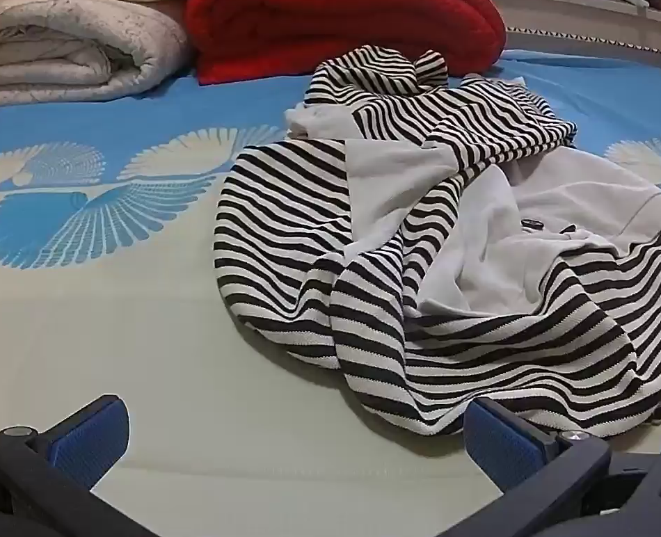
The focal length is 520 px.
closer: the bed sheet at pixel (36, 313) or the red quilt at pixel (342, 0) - The bed sheet
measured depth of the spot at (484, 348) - 12.7 in
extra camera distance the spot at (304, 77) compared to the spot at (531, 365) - 22.5 in
